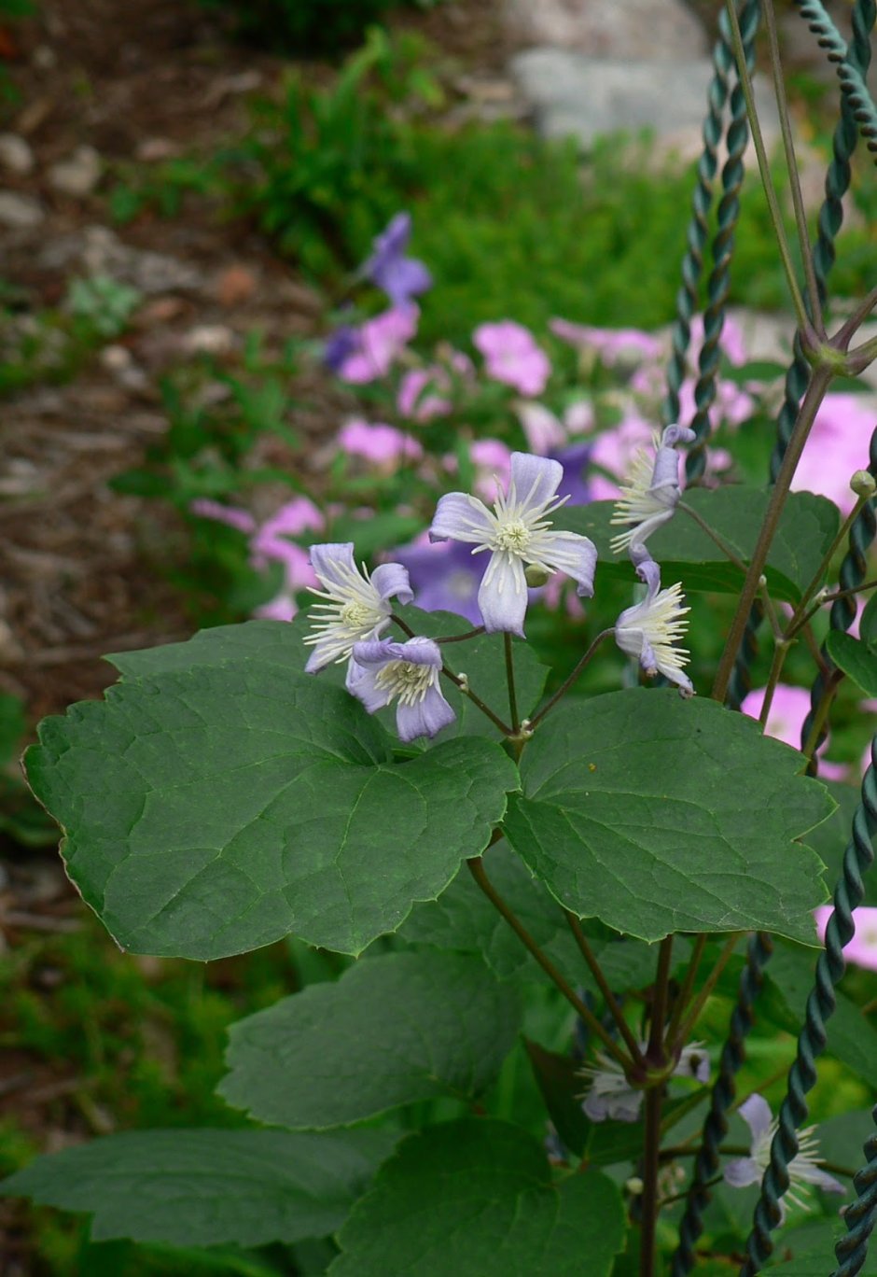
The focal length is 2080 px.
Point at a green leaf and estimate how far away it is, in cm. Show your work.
Pixel: (256, 802)
Edges: (30, 776), (489, 829)
Span in pixels = √((489 - 30)² + (829 - 776)²) = 462 px
Physical span ≈ 9.1 cm
Distance from the camera = focal length · physical span / span in pixels = 2080 · 9.1 / 462 = 41.0 cm
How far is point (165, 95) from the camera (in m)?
2.288
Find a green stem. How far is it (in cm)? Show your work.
Pixel: (772, 526)
Edges: (715, 697), (822, 368)
Span in pixels = √((822 - 715)² + (697 - 368)²) = 346 px
Physical span ≈ 7.3 cm
Distance from the camera = focal length · physical span / span in pixels = 2080 · 7.3 / 346 = 43.9 cm
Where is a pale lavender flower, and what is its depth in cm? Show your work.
Pixel: (516, 539)
Edges: (512, 454), (522, 635)
Span in pixels = √((522 - 512)² + (635 - 454)²) = 181 px
Physical span ≈ 3.8 cm
Distance from the camera = focal length · physical span / span in pixels = 2080 · 3.8 / 181 = 43.7 cm
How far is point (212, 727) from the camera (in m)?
0.423
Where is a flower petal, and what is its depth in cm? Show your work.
Pixel: (503, 594)
Edges: (503, 551), (503, 631)
Span in pixels = 631 - 551 = 80 px
Physical span ≈ 1.7 cm
Distance from the camera = focal length · physical span / span in pixels = 2080 · 1.7 / 80 = 44.2 cm
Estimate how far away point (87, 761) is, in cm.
41.5
